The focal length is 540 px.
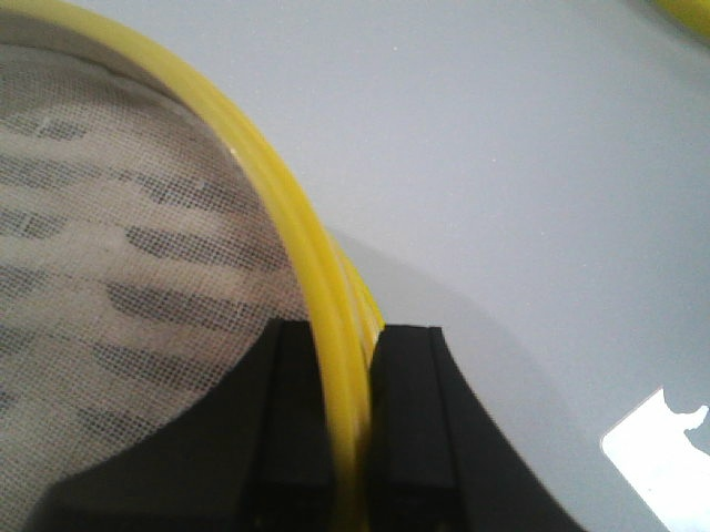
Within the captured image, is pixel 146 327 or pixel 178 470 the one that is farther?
pixel 146 327

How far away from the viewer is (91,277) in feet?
0.486

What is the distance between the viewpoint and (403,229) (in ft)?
0.754

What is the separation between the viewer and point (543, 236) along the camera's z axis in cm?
22.2

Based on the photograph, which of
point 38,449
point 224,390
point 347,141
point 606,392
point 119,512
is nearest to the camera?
point 119,512

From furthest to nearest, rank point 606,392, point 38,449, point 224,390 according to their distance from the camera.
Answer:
1. point 606,392
2. point 38,449
3. point 224,390

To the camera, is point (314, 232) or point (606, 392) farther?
point (606, 392)

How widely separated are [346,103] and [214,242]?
12.8 cm

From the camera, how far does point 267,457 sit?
7.4 cm

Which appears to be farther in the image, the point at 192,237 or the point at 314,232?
the point at 192,237

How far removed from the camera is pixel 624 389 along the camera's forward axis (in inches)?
8.01

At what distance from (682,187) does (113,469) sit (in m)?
0.228

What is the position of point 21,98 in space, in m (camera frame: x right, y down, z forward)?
(-0.091, -0.039, 0.149)

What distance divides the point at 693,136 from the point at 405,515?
0.218 meters

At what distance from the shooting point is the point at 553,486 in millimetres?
198

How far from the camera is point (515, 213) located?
226mm

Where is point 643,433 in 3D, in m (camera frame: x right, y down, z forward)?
(0.104, 0.070, 0.199)

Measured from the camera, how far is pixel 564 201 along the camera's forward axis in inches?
8.86

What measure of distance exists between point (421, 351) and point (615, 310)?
139mm

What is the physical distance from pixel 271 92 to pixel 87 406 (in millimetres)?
162

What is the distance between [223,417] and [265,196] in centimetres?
3.8

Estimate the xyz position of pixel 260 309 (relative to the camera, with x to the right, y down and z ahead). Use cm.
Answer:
(-2.5, 1.8, 13.9)

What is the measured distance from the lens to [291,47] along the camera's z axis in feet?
0.855
